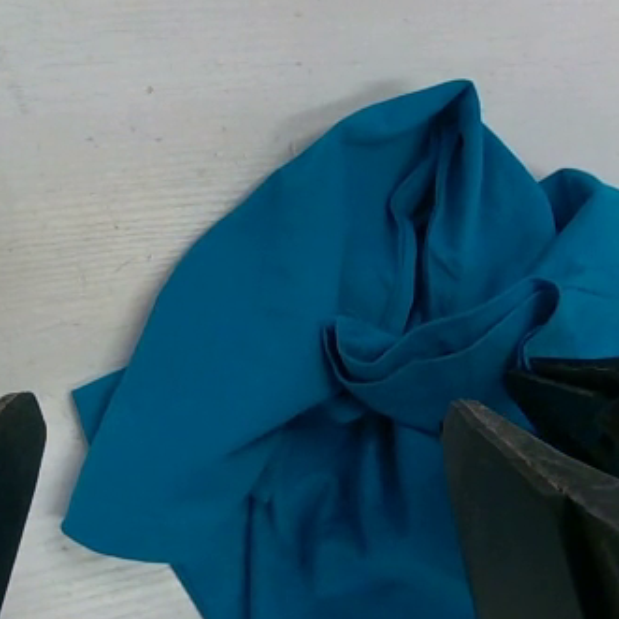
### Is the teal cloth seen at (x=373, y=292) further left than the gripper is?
no

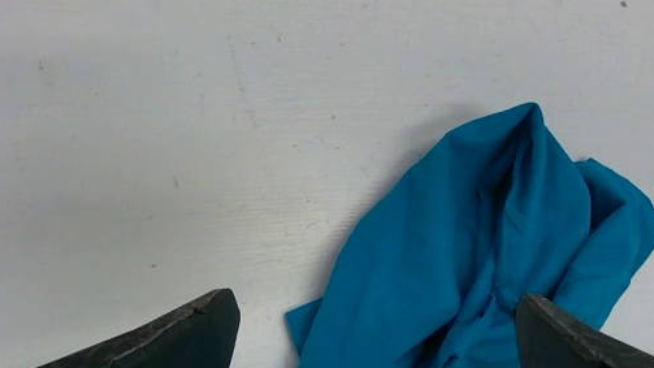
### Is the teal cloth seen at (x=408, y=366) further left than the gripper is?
no

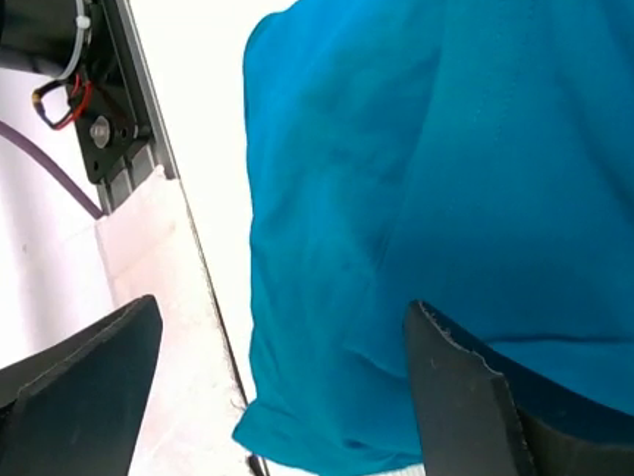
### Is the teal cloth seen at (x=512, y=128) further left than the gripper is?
no

